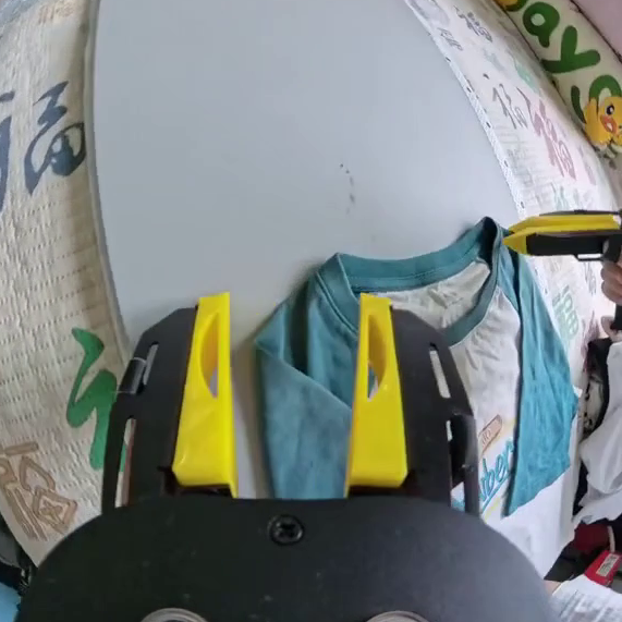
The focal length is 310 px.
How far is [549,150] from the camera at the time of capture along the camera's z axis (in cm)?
43.7

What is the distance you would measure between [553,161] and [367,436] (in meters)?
0.67

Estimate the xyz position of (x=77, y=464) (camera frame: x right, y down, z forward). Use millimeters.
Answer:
(-147, 102, 146)

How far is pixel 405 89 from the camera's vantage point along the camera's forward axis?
0.27 metres

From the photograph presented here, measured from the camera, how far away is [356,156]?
226mm

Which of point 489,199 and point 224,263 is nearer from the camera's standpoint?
point 224,263

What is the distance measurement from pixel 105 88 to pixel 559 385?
57.1 centimetres

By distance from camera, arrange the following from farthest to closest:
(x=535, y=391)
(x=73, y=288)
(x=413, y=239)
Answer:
(x=535, y=391) → (x=413, y=239) → (x=73, y=288)

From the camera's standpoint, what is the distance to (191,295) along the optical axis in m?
0.17

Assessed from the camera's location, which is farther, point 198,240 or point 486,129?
point 486,129

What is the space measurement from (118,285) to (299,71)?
22.7cm

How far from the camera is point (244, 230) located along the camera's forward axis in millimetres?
184

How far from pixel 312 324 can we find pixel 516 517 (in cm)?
36.7

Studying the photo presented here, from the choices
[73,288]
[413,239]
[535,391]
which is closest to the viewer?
[73,288]

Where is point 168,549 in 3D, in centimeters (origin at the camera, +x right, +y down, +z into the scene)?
(-2.5, 4.4, 4.2)

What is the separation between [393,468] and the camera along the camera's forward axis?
6.5 cm

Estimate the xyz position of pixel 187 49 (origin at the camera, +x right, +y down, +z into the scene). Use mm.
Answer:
(-97, -208, 175)

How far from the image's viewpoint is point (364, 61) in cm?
24.8

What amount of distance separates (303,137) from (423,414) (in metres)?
0.21

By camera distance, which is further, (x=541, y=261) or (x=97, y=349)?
(x=541, y=261)

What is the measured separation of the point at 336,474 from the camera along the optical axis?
0.611 ft

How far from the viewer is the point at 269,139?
19.6 cm

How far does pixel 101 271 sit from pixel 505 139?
0.52m
